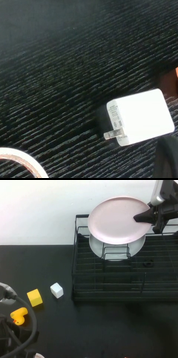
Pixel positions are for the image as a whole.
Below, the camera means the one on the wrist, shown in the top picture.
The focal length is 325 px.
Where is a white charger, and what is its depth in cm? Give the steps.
Position in the image: (137, 117)
Opposite edges: (100, 128), (167, 108)
Size in pixels = √((167 - 100)² + (128 - 108)²) = 70 px
Physical size ≈ 7.1 cm
Depth = focal length × physical size / size in pixels = 325 × 7.1 / 70 = 33.0 cm
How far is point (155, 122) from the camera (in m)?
0.325
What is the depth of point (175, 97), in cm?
37.1
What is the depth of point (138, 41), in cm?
38.5
